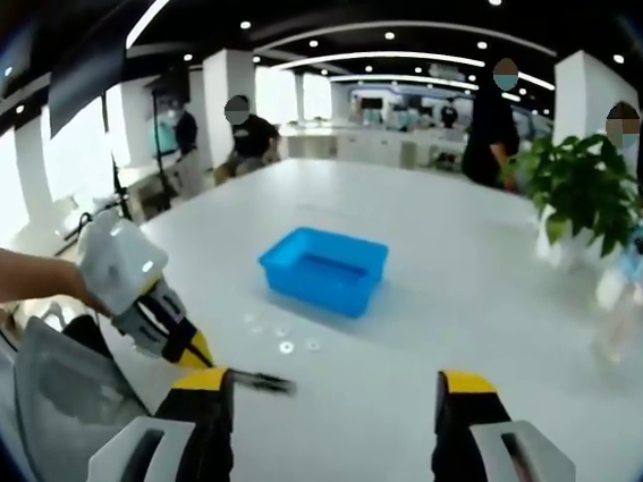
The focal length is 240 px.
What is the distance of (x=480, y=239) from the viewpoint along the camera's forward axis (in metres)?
0.474

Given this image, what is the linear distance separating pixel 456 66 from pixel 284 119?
3999 millimetres

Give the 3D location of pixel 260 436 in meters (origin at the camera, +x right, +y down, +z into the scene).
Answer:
(-0.064, 0.191, 0.173)

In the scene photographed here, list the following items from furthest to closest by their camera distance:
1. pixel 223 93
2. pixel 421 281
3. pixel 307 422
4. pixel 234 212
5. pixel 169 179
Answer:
pixel 223 93 > pixel 169 179 > pixel 234 212 > pixel 421 281 > pixel 307 422

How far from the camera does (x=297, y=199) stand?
71.5 centimetres

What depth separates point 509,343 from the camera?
0.234 m

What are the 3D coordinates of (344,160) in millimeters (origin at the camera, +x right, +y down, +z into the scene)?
(263, -967, 2757)

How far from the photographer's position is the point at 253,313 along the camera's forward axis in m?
0.324

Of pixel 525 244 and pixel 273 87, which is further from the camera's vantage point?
pixel 273 87

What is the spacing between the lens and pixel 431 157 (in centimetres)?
419.5

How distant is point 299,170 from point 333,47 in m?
4.466

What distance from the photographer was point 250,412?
0.644 feet

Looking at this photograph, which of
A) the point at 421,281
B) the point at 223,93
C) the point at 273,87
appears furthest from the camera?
the point at 273,87

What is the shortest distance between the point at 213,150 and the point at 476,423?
4158 millimetres

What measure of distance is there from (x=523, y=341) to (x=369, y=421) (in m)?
0.249

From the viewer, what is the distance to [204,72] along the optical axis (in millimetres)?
2846

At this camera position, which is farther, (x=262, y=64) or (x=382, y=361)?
(x=262, y=64)

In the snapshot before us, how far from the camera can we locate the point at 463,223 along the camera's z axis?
1.786ft

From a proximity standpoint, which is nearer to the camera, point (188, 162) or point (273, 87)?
point (188, 162)

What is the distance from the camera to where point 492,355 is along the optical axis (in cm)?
22.6

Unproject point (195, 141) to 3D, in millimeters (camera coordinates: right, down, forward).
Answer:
(-1249, -994, 1994)

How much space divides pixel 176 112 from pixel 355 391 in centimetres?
209.1

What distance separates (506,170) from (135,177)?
258.3 centimetres
